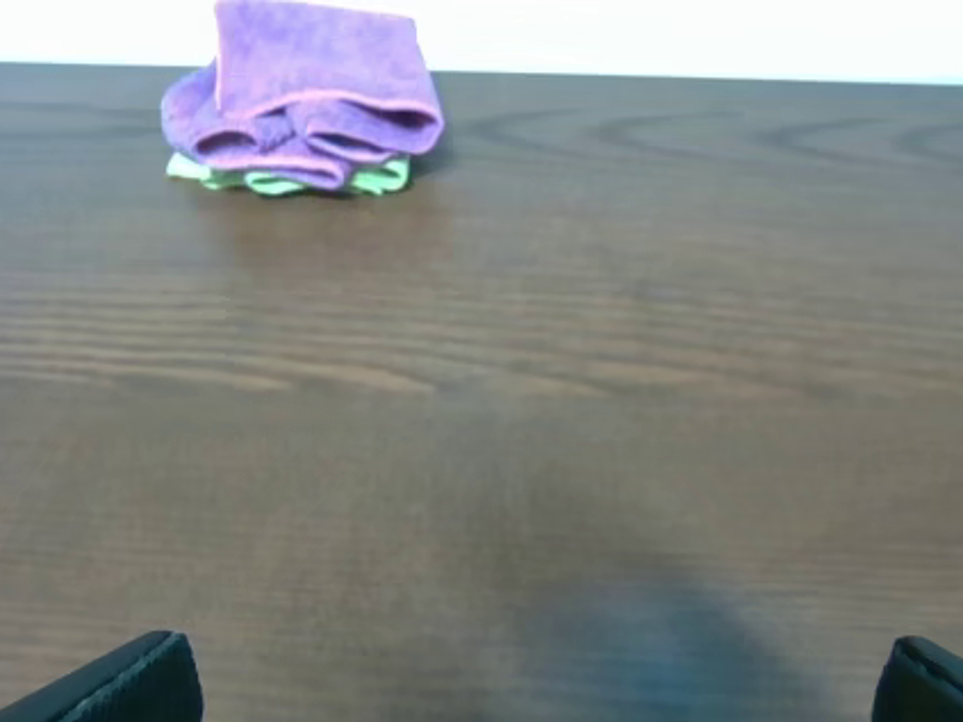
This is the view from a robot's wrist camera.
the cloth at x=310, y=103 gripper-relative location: 0.118 metres to the left; 0.047 metres up; 0.355 metres forward
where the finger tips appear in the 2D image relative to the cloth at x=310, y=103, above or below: below
